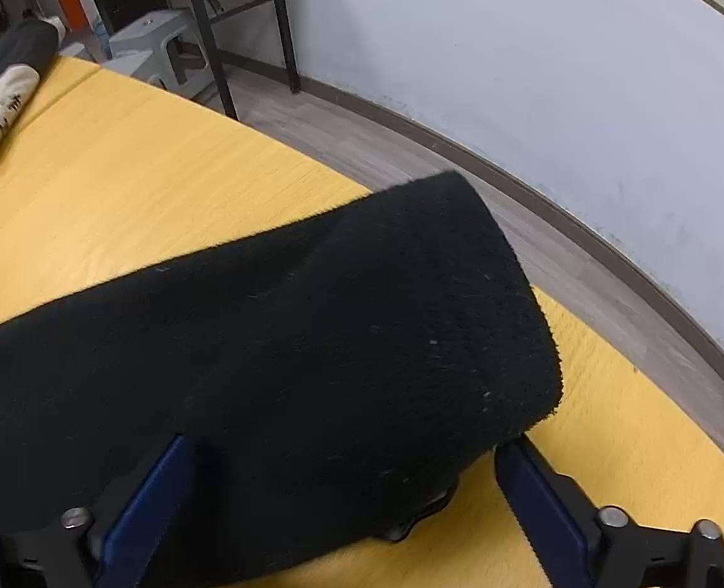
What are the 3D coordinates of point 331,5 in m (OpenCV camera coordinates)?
(-0.091, -1.027, 1.094)

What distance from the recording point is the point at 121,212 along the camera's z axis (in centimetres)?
19.8

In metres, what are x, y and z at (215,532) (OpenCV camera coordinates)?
(-0.050, 0.080, 0.108)

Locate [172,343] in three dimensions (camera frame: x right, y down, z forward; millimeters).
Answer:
(-77, 19, 145)

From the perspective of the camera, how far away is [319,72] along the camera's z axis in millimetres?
1394

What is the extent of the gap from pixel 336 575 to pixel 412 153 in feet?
4.311

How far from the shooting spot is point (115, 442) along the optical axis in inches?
4.94

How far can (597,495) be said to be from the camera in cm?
11.9

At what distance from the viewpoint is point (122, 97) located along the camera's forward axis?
279mm

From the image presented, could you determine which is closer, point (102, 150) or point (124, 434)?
point (124, 434)

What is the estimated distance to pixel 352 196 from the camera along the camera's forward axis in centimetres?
19.4

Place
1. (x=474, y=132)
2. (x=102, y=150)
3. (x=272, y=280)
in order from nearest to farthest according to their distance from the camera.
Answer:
1. (x=272, y=280)
2. (x=102, y=150)
3. (x=474, y=132)

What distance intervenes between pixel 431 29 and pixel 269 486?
1226mm

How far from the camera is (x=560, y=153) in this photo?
980 mm

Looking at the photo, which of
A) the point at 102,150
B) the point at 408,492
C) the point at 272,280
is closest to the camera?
the point at 408,492

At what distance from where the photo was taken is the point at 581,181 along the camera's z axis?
988mm

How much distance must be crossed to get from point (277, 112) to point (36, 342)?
4.904ft

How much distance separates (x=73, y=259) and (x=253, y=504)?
180 mm

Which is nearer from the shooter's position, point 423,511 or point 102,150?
point 423,511

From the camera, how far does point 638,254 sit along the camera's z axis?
981mm

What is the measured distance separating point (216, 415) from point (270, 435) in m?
0.021

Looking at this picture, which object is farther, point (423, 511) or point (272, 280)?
point (272, 280)

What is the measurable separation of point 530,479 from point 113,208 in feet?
0.818
